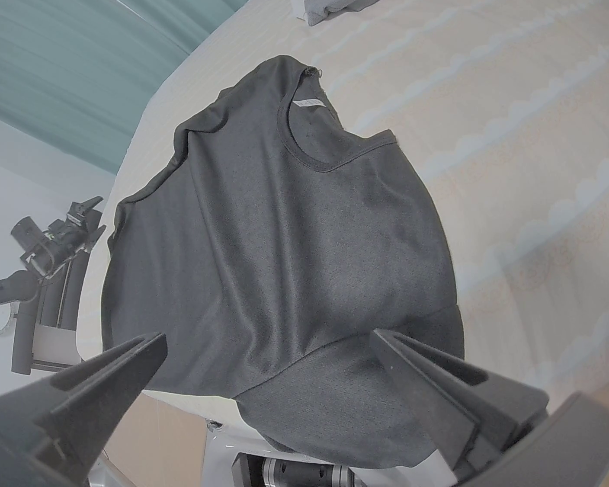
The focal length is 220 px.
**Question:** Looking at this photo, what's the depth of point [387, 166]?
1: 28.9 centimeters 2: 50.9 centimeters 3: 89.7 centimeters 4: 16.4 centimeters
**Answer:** 4

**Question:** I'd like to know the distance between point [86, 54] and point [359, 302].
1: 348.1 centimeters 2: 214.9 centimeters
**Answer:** 2

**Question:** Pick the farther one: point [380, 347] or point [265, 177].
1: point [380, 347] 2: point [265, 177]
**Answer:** 2

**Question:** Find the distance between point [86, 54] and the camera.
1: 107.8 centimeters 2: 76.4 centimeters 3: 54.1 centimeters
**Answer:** 2

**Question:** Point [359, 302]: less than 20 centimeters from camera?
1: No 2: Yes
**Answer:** 2

